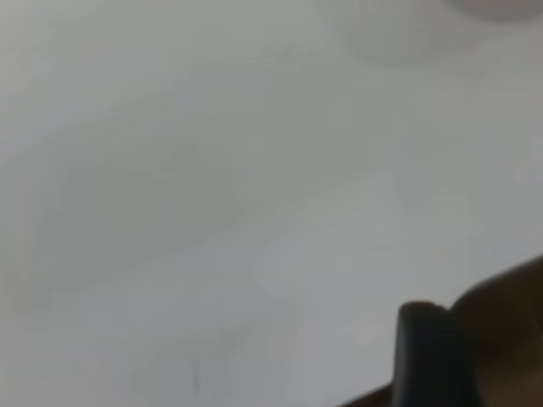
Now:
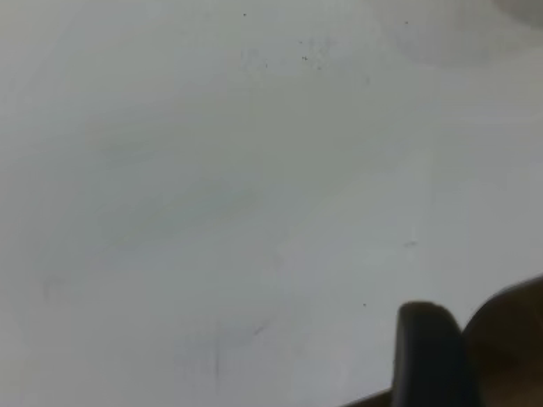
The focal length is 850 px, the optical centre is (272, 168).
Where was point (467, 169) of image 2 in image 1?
[432, 166]
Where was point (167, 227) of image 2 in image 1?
[141, 249]
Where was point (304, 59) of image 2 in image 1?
[263, 70]
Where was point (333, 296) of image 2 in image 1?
[311, 302]
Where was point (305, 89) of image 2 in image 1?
[267, 100]
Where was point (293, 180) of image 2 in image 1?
[262, 191]
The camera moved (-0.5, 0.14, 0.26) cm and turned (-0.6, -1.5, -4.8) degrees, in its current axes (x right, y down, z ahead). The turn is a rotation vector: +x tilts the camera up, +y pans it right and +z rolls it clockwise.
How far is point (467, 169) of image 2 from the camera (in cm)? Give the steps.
In image 1: (432, 166)
Lens distortion: small
With the camera's turn undone = (432, 166) rotated by (0.6, 1.5, 4.8) degrees = (455, 171)
Shift in x = 455 - 467 = -12 px
Pixels from centre = 455 - 272 = 183 px
Depth = (focal length * move right - pixels from centre * move ahead) / shift = (850 * (-0.5) - 183 * 0.26) / (-12) = (-425 - 47.58) / (-12) = -472.58 / (-12) = 39.4 cm
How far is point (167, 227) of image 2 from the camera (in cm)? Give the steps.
In image 1: (141, 249)
Lens distortion: small
With the camera's turn undone = (141, 249) rotated by (0.6, 1.5, 4.8) degrees = (158, 229)
Shift in x = 158 - 167 = -9 px, too small to triangulate
Depth by eye ≈ 38.6 cm
